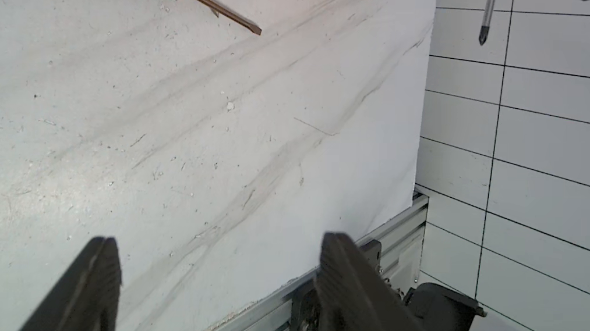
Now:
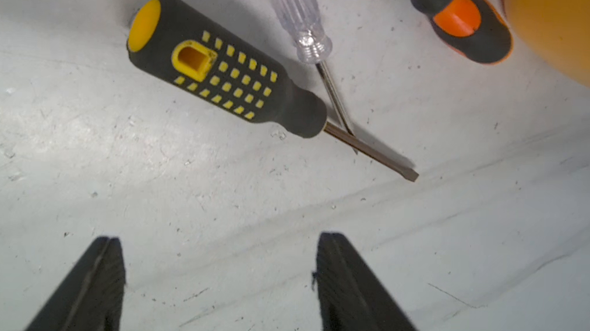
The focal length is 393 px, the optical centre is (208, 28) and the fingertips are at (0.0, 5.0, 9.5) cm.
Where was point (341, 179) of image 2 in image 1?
[214, 39]
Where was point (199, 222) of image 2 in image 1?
[127, 79]
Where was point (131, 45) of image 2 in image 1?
out of view
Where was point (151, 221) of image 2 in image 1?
[94, 81]
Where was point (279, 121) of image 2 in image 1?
out of view
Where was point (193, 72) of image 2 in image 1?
out of view
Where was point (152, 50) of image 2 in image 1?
out of view
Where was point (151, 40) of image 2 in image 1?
out of view
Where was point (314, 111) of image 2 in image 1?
out of view
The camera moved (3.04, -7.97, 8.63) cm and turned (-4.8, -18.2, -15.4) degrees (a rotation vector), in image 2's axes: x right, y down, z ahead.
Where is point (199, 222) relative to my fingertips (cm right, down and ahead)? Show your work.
In image 1: (127, 79)
Lens distortion: small
Corrected for the turn = (127, 79) rotated by (4.8, 18.2, 15.4) degrees = (246, 39)
Disparity in y = 39 - 222 = -183 px
Pixels from centre = 39 - 28 = 11 px
Depth = (focal length * move down - pixels from centre * move ahead) / disparity = (393 * (-7.97) - 11 * 8.63) / (-183) = (-3132.21 - 94.93) / (-183) = -3227.14 / (-183) = 17.6 cm
Right of the camera ~ -0.4 cm
Down from the camera ~ 8.2 cm
Offset = (right, down, depth) - fingertips = (-0.4, 8.2, 17.6) - (0.0, 5.0, 9.5) = (-0.4, 3.2, 8.1) cm
Between the fingers? no
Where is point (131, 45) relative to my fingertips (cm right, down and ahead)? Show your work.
In image 1: out of view, so can't triangulate
Estimated depth ~ 12.9 cm
Right of the camera = (x - centre x) * depth / focal length = (131 - 208) * 12.9 / 393 = -2.5 cm
Down from the camera = (y - centre y) * depth / focal length = (45 - 28) * 12.9 / 393 = 0.6 cm
Offset = (right, down, depth) - fingertips = (-2.5, 0.6, 12.9) - (0.0, 5.0, 9.5) = (-2.5, -4.4, 3.4) cm
Between the fingers? no
